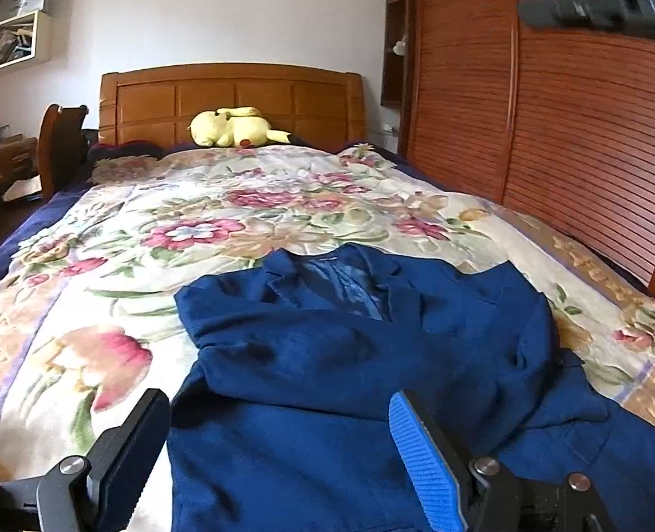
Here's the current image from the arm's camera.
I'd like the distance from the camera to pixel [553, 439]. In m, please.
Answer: 0.255 metres
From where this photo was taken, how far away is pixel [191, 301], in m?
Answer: 0.392 metres
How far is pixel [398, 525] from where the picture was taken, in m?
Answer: 0.180 metres
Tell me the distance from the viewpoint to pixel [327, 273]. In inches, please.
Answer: 21.3 inches
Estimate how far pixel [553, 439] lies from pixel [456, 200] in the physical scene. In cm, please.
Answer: 78.3 centimetres
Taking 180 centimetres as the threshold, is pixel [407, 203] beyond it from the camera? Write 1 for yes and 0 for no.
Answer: 0
